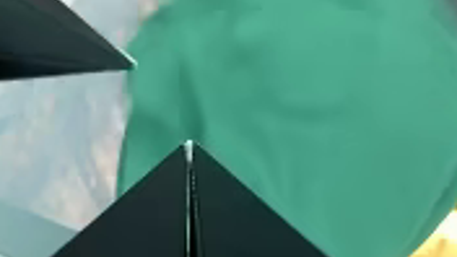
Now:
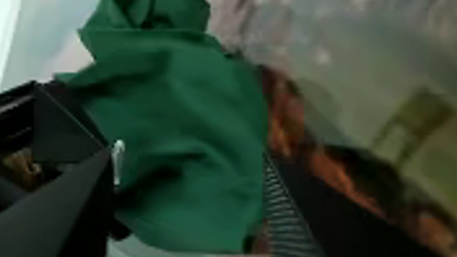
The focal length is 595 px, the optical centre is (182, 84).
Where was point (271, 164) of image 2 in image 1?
on the gripper
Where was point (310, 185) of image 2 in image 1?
on the gripper
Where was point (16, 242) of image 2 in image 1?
on the gripper
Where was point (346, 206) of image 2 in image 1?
on the gripper
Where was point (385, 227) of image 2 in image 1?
on the gripper
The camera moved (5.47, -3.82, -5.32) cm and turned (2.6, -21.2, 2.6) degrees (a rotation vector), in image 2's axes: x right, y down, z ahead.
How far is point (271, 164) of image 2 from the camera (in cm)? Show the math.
Match in image 1: it moves with the camera, so can't triangulate
Estimated depth ~ 15.4 cm
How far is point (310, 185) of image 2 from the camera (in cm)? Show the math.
Match in image 1: it moves with the camera, so can't triangulate
Estimated depth ~ 13.9 cm
